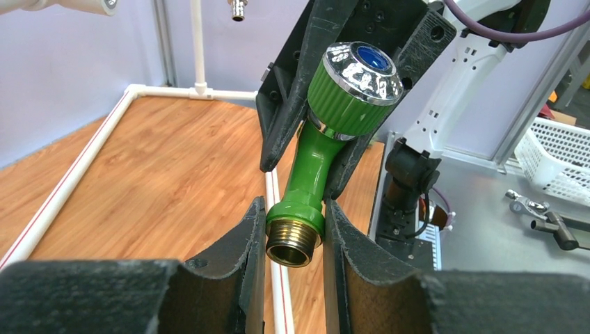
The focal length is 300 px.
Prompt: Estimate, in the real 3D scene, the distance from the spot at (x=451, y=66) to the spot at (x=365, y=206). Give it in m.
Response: The distance is about 0.299 metres.

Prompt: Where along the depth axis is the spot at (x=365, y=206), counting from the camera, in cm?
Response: The depth is 61.8 centimetres.

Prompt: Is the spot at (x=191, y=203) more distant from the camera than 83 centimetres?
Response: no

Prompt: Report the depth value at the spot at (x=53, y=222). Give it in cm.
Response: Its depth is about 49.4 centimetres.

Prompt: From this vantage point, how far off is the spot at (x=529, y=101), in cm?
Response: It's 70.8 centimetres away.

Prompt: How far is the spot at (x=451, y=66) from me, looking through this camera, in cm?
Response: Approximately 47.8 centimetres.

